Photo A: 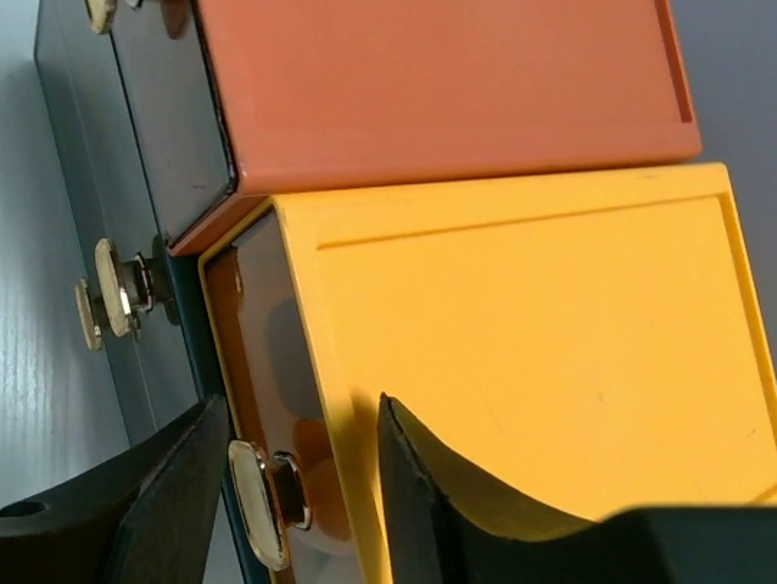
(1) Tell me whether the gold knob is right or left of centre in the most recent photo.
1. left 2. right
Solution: 1.
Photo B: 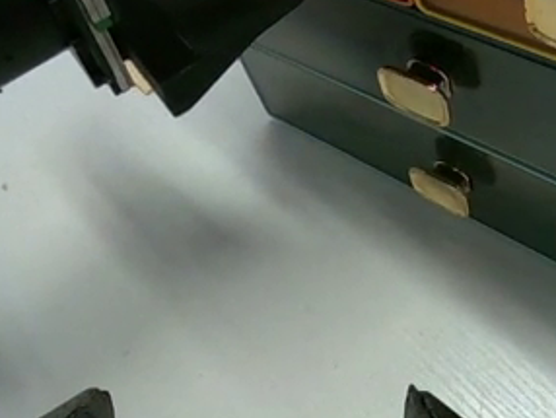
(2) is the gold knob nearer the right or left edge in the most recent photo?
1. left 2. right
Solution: 2.
